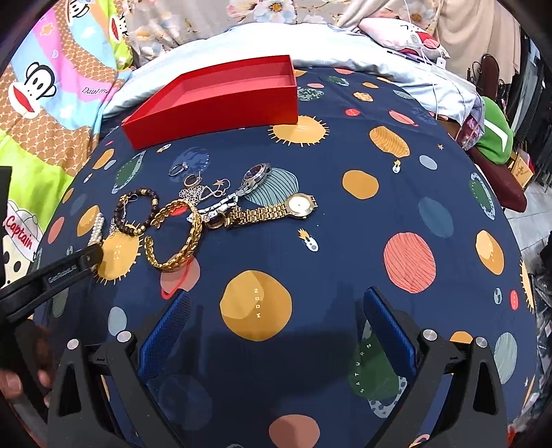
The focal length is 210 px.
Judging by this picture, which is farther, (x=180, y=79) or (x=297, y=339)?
(x=180, y=79)

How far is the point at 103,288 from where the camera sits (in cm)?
14.1

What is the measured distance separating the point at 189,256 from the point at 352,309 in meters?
0.118

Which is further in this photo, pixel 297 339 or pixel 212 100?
pixel 212 100

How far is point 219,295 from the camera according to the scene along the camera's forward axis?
0.444 feet

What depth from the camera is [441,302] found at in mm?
114

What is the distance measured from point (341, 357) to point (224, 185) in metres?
0.169

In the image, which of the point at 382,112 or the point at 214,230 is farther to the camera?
the point at 382,112

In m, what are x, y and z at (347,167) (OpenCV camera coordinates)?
(0.066, -0.061, 0.189)

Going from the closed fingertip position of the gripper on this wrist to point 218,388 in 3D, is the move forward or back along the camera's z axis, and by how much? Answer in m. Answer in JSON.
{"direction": "back", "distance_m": 0.027}

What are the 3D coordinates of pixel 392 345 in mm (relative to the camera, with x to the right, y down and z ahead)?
(50, 49, 73)

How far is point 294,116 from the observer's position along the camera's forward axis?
0.223m

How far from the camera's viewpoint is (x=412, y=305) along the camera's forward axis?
11.8 centimetres

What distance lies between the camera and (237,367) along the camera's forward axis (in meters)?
0.109

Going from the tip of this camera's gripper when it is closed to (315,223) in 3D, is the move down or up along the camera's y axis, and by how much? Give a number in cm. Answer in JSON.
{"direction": "up", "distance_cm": 4.3}

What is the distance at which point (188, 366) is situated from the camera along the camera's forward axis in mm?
110

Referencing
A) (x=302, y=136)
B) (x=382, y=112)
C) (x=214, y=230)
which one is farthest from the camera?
(x=382, y=112)

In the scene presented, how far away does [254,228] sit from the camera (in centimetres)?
16.2

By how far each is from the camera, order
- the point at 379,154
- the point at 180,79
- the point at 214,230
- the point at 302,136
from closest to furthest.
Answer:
the point at 214,230, the point at 379,154, the point at 302,136, the point at 180,79

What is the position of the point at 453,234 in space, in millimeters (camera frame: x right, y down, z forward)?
(154, 2, 141)

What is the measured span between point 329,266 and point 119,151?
14.28 inches

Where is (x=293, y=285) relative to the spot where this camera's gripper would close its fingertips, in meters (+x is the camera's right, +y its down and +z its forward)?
(0.009, -0.002, 0.006)

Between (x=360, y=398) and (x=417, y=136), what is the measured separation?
289mm

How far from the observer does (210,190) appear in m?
0.188

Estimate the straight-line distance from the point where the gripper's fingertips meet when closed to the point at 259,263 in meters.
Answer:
0.026

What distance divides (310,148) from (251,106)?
0.084 m

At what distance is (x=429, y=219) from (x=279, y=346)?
0.157 metres
